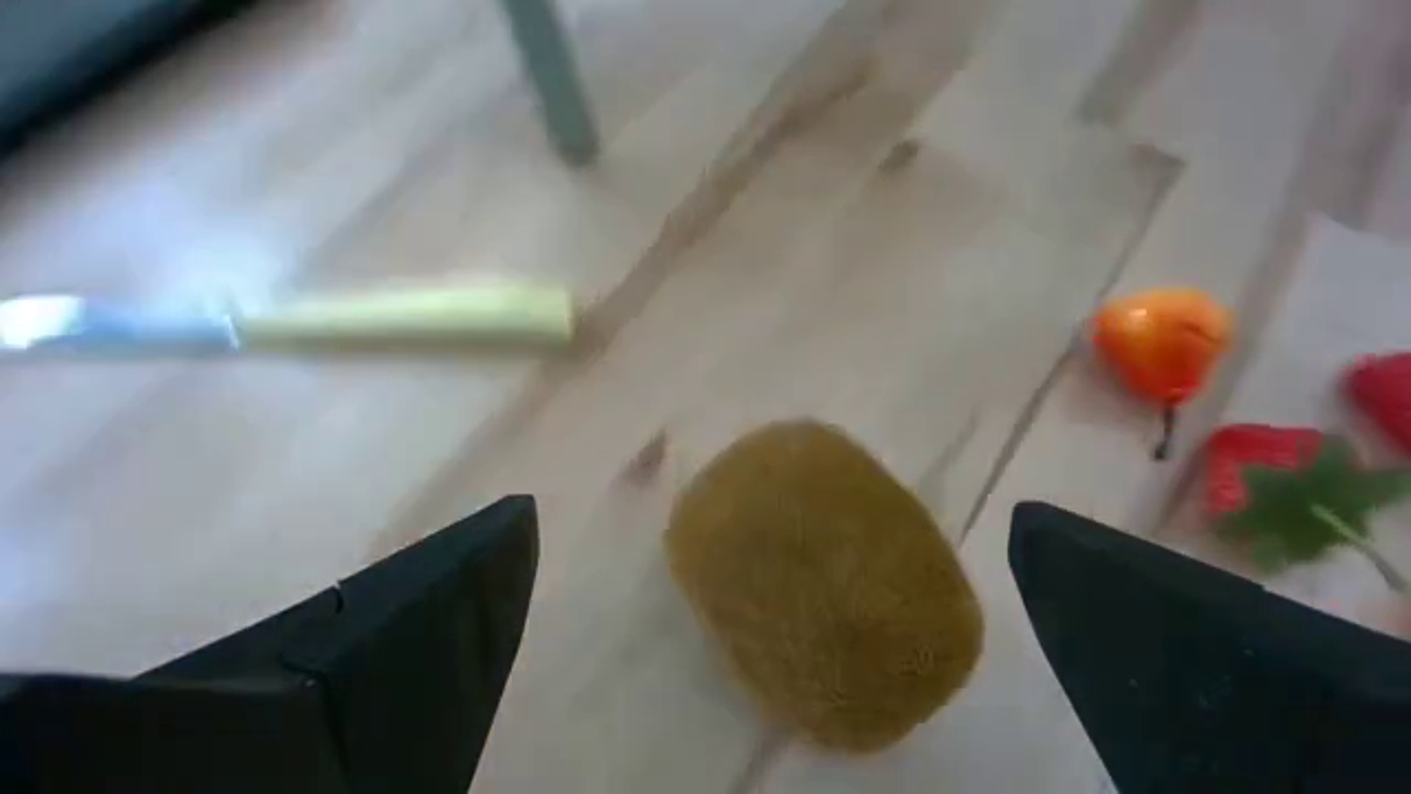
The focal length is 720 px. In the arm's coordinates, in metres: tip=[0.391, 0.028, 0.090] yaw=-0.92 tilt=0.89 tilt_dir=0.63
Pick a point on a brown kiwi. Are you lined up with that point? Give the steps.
Brown kiwi: at (823, 578)
Spot straight below the gripper: (758, 594)
Gap right in the picture ≈ 0.012 m
Gap up in the picture ≈ 0.002 m
Picture right, in the arm's axes = (cos(yaw), sin(yaw)) = (cos(-0.92), sin(-0.92)) = (0.606, -0.796)
Picture up, in the arm's axes = (-sin(yaw), cos(yaw)) = (0.796, 0.606)
Move = gap right * picture right + gap up * picture up = 0.012 * (0.606, -0.796) + 0.002 * (0.796, 0.606) = (0.009, -0.008) m
New position = tip + move = (0.391, 0.028) + (0.009, -0.008) = (0.400, 0.020) m
Distance to move = sqrt(0.009^2 + (-0.008)^2) = 0.012 m
Lined up (within 0.02 m)? 0.012 < 0.02, so yes
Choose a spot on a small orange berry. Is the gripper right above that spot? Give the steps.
Small orange berry: at (1165, 342)
Spot straight below the gripper: (758, 594)
Gap right in the picture ≈ 0.112 m
Gap up in the picture ≈ 0.072 m
Picture right, in the arm's axes = (cos(yaw), sin(yaw)) = (cos(-0.92), sin(-0.92)) = (0.606, -0.796)
Picture up, in the arm's axes = (-sin(yaw), cos(yaw)) = (0.796, 0.606)
Move = gap right * picture right + gap up * picture up = 0.112 * (0.606, -0.796) + 0.072 * (0.796, 0.606) = (0.125, -0.046) m
New position = tip + move = (0.391, 0.028) + (0.125, -0.046) = (0.516, -0.018) m
Distance to move = sqrt(0.125^2 + (-0.046)^2) = 0.133 m
Lined up (within 0.02 m)? 0.133 >= 0.02, so no
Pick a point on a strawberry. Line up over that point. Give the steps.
Strawberry: at (1264, 473)
Spot straight below the gripper: (758, 594)
Gap right in the picture ≈ 0.123 m
Gap up in the picture ≈ 0.033 m
Picture right, in the arm's axes = (cos(yaw), sin(yaw)) = (cos(-0.92), sin(-0.92)) = (0.606, -0.796)
Picture up, in the arm's axes = (-sin(yaw), cos(yaw)) = (0.796, 0.606)
Move = gap right * picture right + gap up * picture up = 0.123 * (0.606, -0.796) + 0.033 * (0.796, 0.606) = (0.101, -0.078) m
New position = tip + move = (0.391, 0.028) + (0.101, -0.078) = (0.492, -0.050) m
Distance to move = sqrt(0.101^2 + (-0.078)^2) = 0.128 m
Lined up already (within 0.02 m)? 0.128 >= 0.02, so no
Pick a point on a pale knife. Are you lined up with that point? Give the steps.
Pale knife: at (298, 325)
Spot straight below the gripper: (758, 594)
Gap right in the picture ≈ -0.139 m
Gap up in the picture ≈ 0.095 m
Picture right, in the arm's axes = (cos(yaw), sin(yaw)) = (cos(-0.92), sin(-0.92)) = (0.606, -0.796)
Picture up, in the arm's axes = (-sin(yaw), cos(yaw)) = (0.796, 0.606)
Move = gap right * picture right + gap up * picture up = -0.139 * (0.606, -0.796) + 0.095 * (0.796, 0.606) = (-0.009, 0.168) m
New position = tip + move = (0.391, 0.028) + (-0.009, 0.168) = (0.382, 0.196) m
Distance to move = sqrt((-0.009)^2 + 0.168^2) = 0.168 m
Lined up (within 0.02 m)? 0.168 >= 0.02, so no
